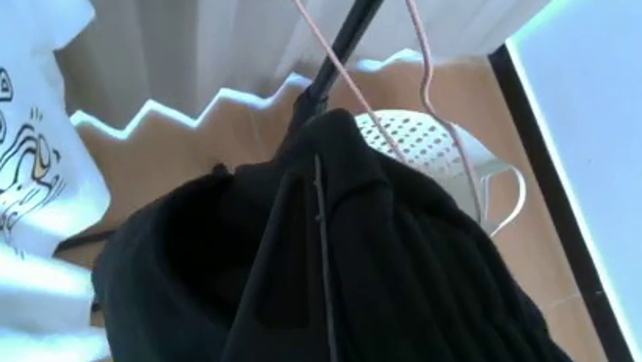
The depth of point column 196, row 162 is 138.4 cm.
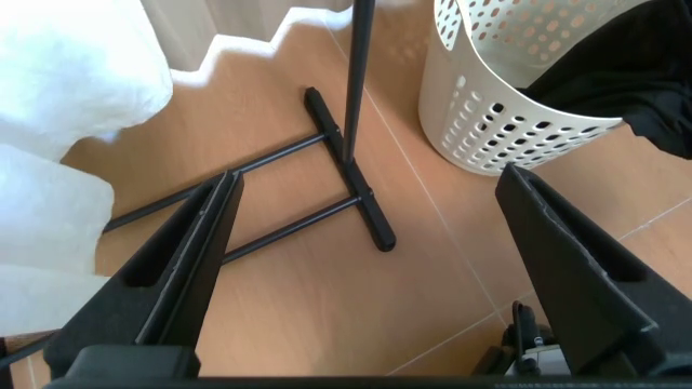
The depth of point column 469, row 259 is 74.9 cm.
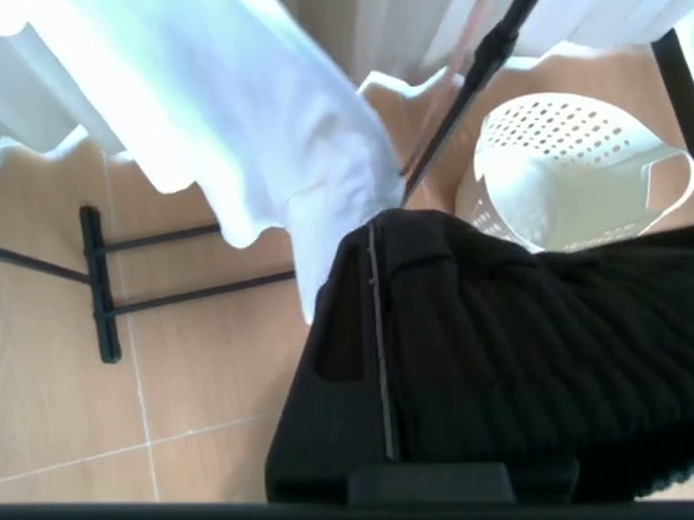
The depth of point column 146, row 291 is 123.7 cm.
